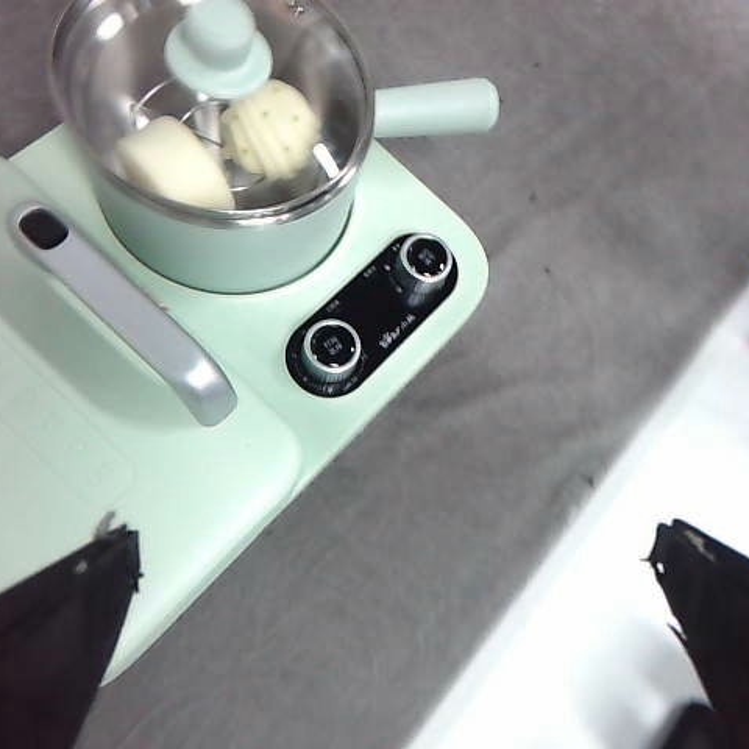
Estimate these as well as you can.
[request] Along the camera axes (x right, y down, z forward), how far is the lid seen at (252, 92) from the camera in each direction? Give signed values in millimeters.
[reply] [-70, -134, 336]
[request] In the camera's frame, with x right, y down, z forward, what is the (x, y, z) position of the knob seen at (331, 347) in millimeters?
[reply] [-39, -16, 403]
